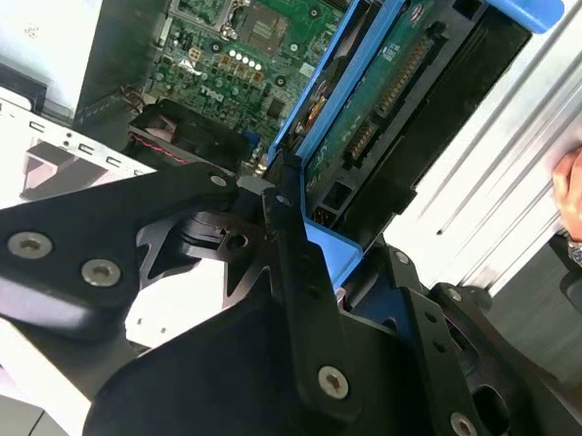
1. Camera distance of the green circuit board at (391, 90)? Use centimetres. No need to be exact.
Approx. 12 centimeters
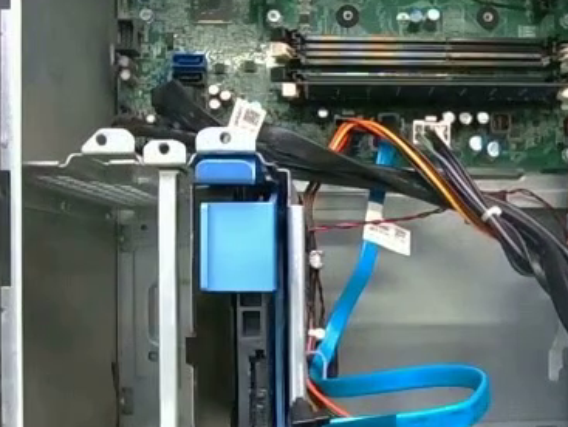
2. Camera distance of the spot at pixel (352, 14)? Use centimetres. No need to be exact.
Approx. 33 centimeters
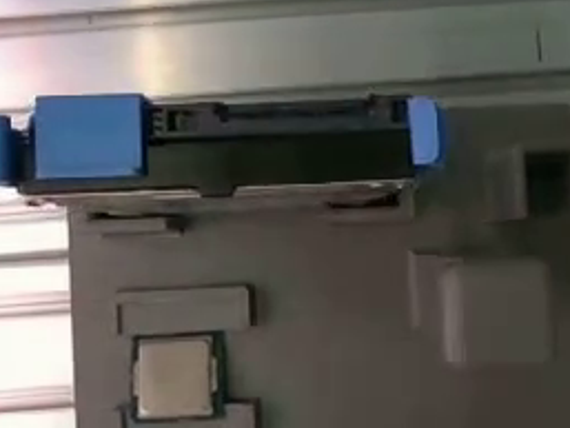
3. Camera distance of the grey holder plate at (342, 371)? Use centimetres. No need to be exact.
Approx. 37 centimeters
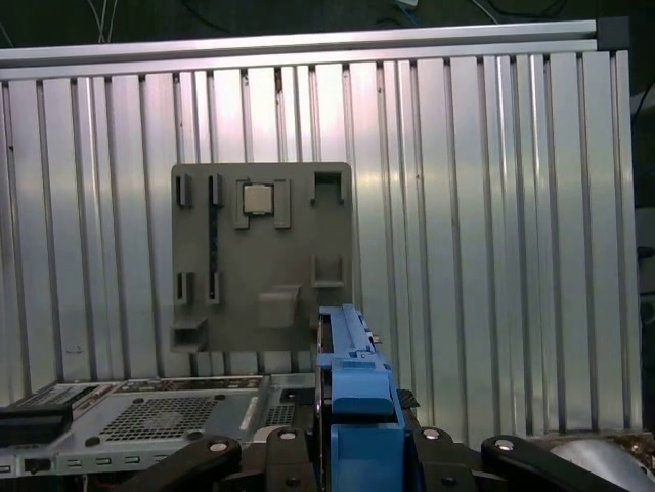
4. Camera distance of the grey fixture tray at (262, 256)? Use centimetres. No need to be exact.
Approx. 47 centimeters
